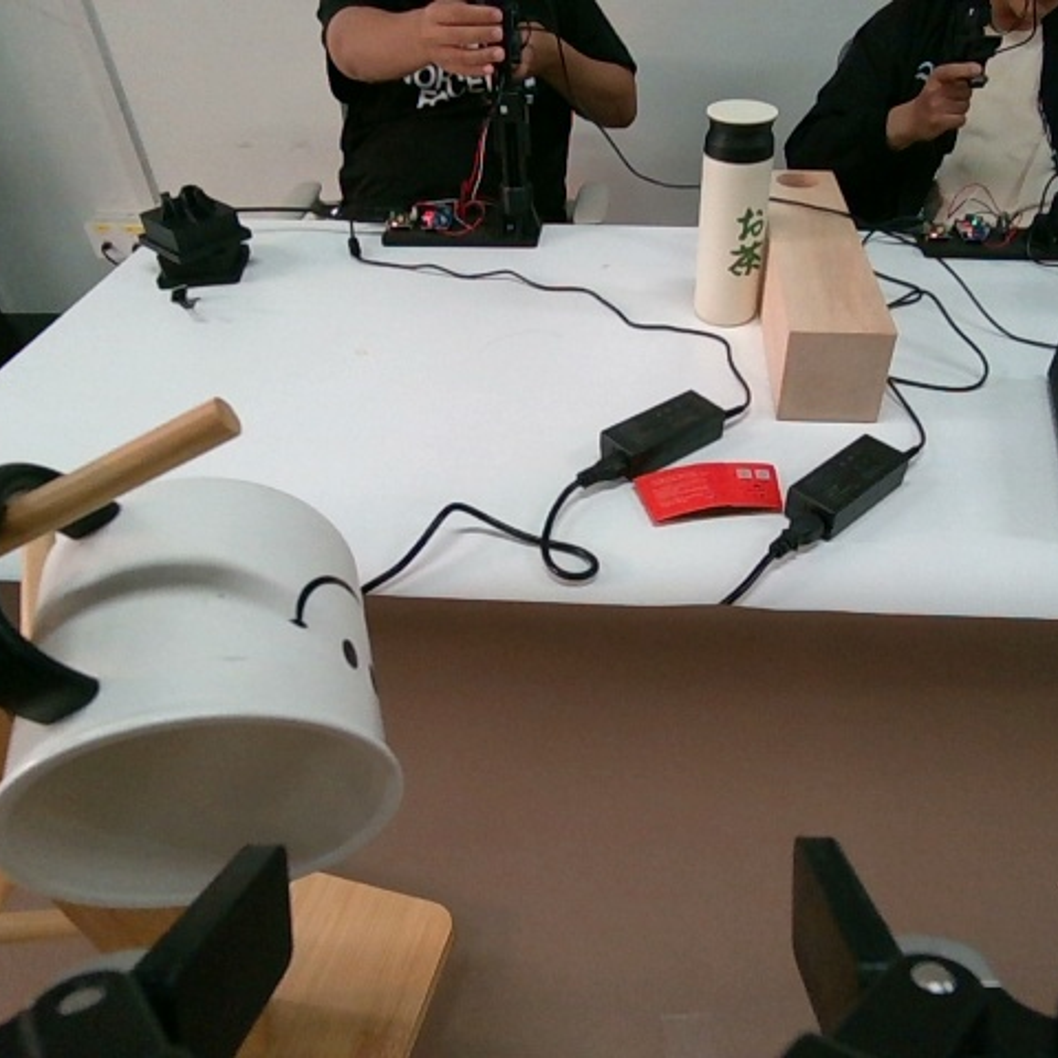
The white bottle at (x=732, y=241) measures 7 cm across.
